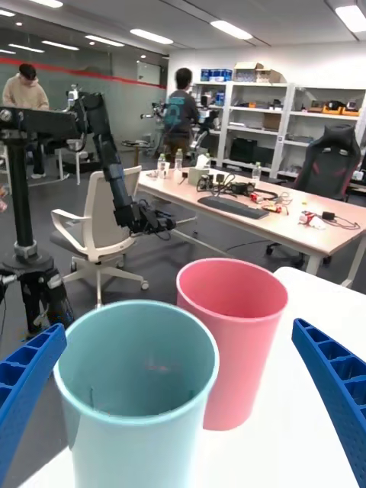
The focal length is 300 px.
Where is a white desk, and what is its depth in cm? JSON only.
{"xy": [304, 450], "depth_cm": 44.1}
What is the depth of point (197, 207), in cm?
188.2
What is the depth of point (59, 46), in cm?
619.0
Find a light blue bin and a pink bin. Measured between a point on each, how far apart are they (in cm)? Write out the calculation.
Light blue bin: at (137, 397), depth ~ 40.2 cm
Pink bin: at (233, 335), depth ~ 37.1 cm
Offset in the image plane ~ 15.6 cm
Depth offset = 40.2 - 37.1 = 3.1 cm
Distance = sqrt(offset in the image plane**2 + depth offset**2) = sqrt(15.6**2 + 3.1**2) = 15.9 cm
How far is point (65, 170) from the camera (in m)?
5.63
